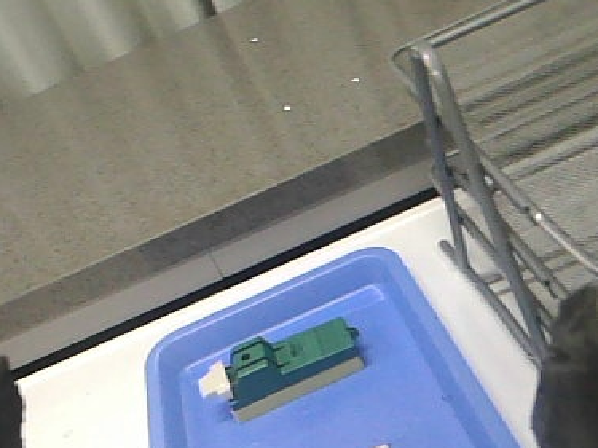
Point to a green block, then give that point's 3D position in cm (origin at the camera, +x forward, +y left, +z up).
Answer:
(294, 365), at (63.0, 0.4, -11.4)

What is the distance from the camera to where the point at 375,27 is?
0.96m

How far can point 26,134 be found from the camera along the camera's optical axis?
3.552 feet

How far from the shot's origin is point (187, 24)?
1.18 m

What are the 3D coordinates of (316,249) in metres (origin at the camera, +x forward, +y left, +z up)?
(0.799, -0.018, -0.026)

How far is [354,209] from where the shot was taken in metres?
0.79

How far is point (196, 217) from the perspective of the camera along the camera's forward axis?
0.76m

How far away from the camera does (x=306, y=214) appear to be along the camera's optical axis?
30.68 inches

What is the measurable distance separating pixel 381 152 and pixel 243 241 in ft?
0.53

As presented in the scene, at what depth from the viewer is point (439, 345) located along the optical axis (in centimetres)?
60.0

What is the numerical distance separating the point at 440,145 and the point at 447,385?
0.18m

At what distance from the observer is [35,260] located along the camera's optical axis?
798 millimetres

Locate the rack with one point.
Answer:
[515,214]

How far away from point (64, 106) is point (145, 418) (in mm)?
581

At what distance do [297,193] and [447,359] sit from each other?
246 mm

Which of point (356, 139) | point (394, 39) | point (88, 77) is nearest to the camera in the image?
point (356, 139)

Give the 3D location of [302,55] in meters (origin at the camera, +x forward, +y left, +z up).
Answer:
(0.973, -0.004, 0.209)

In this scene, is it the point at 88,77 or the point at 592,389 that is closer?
the point at 592,389

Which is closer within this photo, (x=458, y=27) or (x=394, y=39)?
(x=458, y=27)
